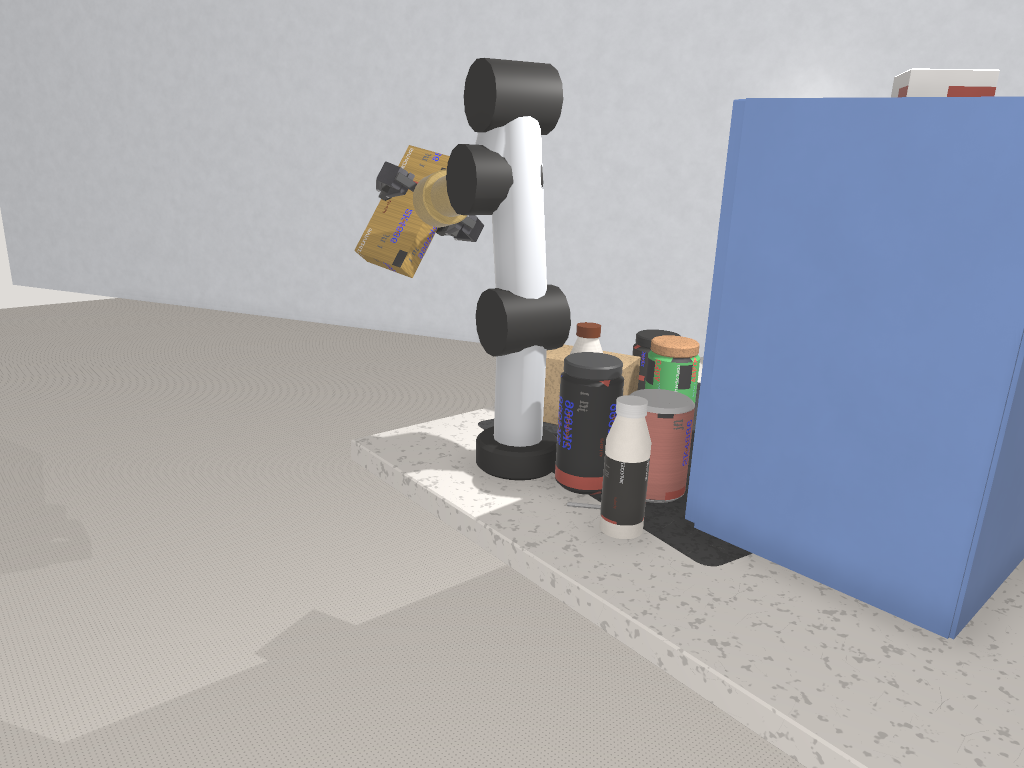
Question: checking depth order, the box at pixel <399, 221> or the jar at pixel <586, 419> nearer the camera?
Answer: the jar

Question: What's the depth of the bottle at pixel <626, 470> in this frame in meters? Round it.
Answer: 0.75 m

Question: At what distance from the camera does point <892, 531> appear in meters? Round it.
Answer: 0.65 m

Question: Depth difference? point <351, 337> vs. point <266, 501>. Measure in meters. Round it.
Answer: 1.76 m

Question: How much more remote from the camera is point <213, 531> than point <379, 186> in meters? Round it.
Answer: 1.00 m

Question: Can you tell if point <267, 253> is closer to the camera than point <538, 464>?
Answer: no

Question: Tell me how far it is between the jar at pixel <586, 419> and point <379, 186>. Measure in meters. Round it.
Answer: 0.44 m

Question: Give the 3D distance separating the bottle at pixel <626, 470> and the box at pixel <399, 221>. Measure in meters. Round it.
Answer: 0.54 m

